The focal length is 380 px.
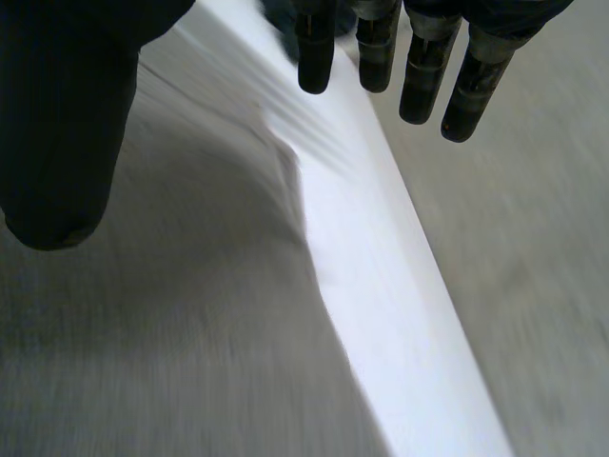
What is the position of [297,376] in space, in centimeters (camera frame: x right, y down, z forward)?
(-0.2, 8.7, 21.6)

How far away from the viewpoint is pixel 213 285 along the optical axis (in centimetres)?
19.7

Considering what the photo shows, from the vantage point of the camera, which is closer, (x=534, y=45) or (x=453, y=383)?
(x=453, y=383)

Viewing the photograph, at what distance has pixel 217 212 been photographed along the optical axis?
0.226m

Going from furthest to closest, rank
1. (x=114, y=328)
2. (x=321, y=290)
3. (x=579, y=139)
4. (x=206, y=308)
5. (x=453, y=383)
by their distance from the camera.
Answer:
(x=579, y=139) > (x=453, y=383) > (x=321, y=290) > (x=206, y=308) > (x=114, y=328)

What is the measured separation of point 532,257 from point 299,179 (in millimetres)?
424

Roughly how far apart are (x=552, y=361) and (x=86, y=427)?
1.922 feet

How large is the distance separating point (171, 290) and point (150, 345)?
28 millimetres

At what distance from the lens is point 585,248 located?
0.523m

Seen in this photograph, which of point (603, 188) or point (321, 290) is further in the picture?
point (603, 188)

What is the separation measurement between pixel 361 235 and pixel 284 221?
13.7 centimetres

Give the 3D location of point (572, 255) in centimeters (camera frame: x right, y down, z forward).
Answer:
(38.8, 4.3, 53.1)

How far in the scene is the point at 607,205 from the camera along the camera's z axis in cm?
52.1

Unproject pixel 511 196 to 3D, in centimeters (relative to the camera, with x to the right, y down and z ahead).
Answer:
(33.9, -4.6, 60.1)

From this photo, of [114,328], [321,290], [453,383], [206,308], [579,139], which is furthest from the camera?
[579,139]

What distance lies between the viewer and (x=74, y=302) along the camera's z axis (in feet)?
0.456

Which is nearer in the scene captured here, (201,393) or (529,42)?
(201,393)

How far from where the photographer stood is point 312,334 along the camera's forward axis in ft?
0.810

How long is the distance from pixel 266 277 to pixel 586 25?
69.8 centimetres

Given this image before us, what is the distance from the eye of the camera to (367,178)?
0.520 meters

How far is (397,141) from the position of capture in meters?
0.756

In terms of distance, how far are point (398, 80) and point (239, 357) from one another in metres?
0.751

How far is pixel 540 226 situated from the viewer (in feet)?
1.853
